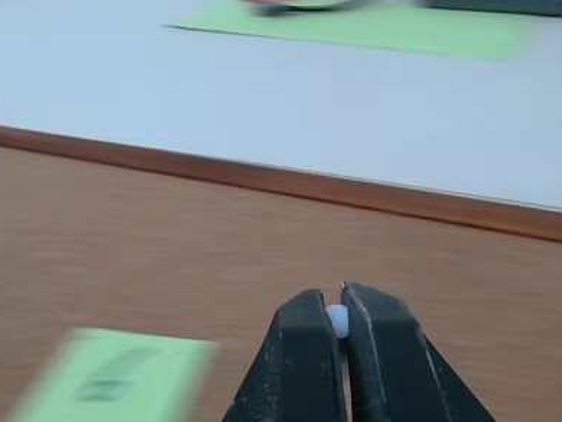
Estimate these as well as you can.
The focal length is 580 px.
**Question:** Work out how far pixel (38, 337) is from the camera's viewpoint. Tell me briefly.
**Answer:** Close to 21.3 centimeters.

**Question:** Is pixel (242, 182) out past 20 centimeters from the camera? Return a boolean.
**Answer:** true

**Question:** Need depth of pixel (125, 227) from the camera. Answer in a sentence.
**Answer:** It's about 26.4 centimeters away.

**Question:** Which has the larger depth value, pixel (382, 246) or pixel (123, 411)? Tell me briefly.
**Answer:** Farther: pixel (382, 246)

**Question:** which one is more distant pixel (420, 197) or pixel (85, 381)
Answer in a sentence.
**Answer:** That would be pixel (420, 197).

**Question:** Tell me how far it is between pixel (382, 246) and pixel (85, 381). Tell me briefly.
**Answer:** Somewhere around 12.3 centimeters.

